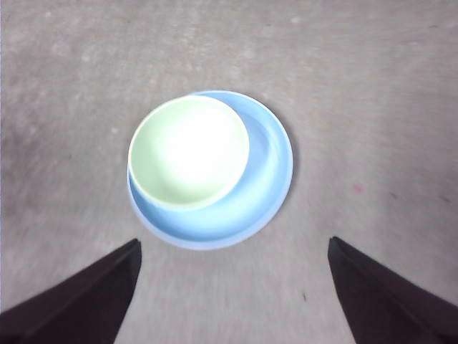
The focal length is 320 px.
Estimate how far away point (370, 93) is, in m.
0.419
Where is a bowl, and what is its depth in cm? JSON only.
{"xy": [188, 151], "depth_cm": 42.4}
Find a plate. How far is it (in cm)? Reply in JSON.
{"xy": [261, 186], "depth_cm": 38.9}
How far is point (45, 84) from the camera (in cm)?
49.7
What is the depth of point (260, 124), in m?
0.415
